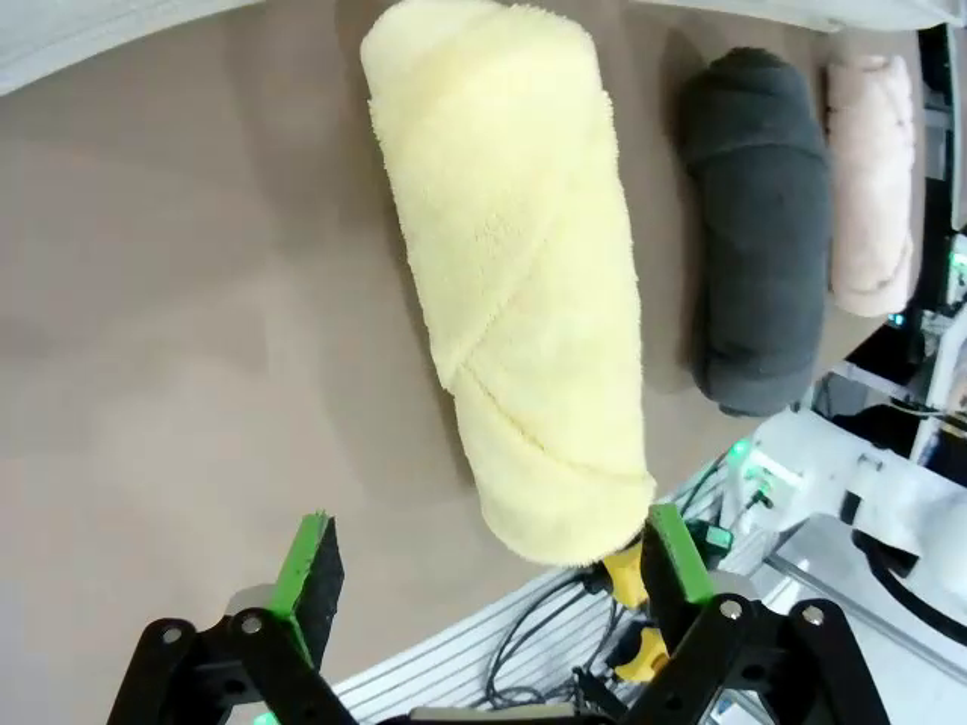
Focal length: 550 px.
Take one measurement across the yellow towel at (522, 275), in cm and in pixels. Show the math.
True size ≈ 8.1 cm
Opposite edges: (419, 302), (632, 247)
Size in pixels = √((632 − 419)² + (302 − 247)²) = 220 px
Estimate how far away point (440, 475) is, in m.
0.258
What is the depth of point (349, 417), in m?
0.225
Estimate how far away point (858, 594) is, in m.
0.789
